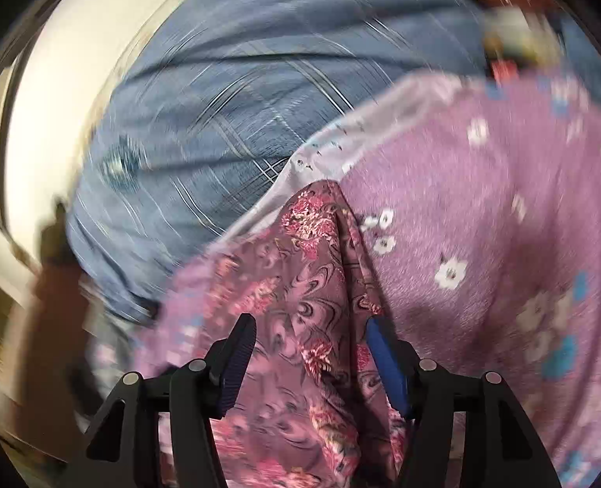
the garment @ (x=315, y=285) camera range: 18 centimetres.
Euclidean the surface at (x=291, y=79)–the surface at (x=351, y=237): 25 centimetres.
the surface at (x=291, y=79) observed depth: 28 centimetres.
the surface at (x=150, y=331) camera distance: 51 centimetres.
the surface at (x=109, y=338) minus the surface at (x=372, y=241) depth: 33 centimetres.
the surface at (x=269, y=258) depth from viewpoint: 24 centimetres.
the surface at (x=351, y=237) to the surface at (x=324, y=354) depth separation: 7 centimetres.
